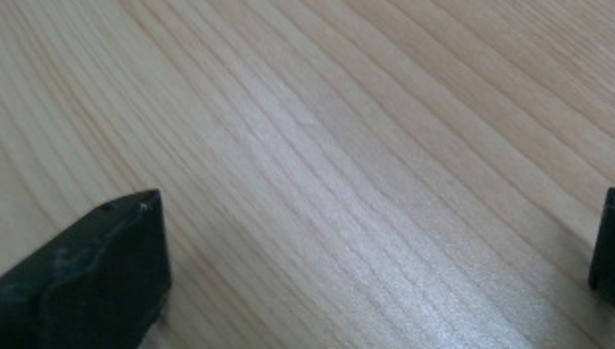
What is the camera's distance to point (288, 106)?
122mm

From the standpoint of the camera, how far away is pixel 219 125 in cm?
12.2

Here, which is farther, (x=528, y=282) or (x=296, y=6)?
(x=296, y=6)

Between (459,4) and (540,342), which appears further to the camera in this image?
(459,4)

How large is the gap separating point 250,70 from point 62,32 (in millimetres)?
65

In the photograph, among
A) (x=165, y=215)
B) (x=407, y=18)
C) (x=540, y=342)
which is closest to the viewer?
(x=540, y=342)

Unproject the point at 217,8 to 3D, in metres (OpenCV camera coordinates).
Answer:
(-0.029, -0.054, 0.143)

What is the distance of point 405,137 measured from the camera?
0.11 m

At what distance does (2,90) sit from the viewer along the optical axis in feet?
0.45

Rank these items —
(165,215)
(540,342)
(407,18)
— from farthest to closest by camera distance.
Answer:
(407,18), (165,215), (540,342)

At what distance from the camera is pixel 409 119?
0.12 metres

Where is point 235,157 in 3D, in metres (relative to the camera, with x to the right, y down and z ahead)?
(-0.019, -0.004, 0.116)

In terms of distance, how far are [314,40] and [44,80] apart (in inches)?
3.24

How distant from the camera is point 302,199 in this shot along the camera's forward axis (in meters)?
0.11

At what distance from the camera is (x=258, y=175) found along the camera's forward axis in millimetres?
113

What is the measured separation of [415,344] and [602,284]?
0.04m

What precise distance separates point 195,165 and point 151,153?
0.01 metres

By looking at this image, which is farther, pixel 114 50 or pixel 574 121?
pixel 114 50

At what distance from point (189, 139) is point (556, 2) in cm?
12.1

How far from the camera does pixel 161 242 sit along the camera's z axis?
0.277 feet

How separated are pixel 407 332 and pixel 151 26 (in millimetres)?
119

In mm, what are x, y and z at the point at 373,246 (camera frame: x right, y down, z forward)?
(16, 17, 102)

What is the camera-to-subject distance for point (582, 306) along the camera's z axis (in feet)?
0.30
